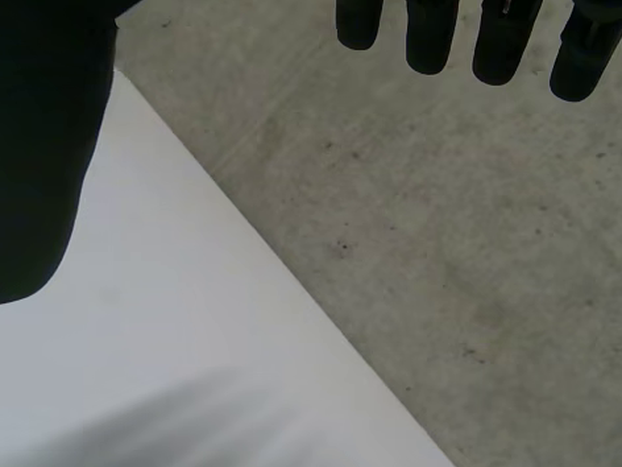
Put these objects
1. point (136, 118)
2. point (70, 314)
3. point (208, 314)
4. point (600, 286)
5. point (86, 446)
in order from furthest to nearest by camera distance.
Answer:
point (136, 118), point (600, 286), point (208, 314), point (70, 314), point (86, 446)

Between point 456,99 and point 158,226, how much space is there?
0.379 meters

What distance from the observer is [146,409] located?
0.306 meters

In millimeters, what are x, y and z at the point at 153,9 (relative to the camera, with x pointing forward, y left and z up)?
(787, 231, 329)

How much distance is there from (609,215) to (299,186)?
0.375 m

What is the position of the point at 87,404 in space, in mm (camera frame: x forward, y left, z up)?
(278, 119, -91)

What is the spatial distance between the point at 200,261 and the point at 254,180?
237 millimetres

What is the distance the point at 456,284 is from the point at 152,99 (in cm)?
51.1

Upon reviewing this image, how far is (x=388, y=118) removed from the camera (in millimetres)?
658

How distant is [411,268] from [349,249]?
3.28 inches

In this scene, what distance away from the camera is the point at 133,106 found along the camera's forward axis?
71.8cm

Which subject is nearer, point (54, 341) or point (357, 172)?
point (54, 341)

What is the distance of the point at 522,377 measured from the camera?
1.944 ft

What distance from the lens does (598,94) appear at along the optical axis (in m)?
0.572

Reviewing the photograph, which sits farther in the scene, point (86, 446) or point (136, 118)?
point (136, 118)

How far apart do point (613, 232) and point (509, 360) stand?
0.186 m

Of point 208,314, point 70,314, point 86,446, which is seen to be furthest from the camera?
point 208,314

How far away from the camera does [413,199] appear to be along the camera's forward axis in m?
0.644

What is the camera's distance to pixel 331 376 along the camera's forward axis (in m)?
0.541

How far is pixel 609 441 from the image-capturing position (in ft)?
1.830

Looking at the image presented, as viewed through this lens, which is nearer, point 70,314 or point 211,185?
point 70,314

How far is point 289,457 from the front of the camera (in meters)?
0.374

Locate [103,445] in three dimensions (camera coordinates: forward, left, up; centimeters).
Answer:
(26.5, 10.6, -10.9)
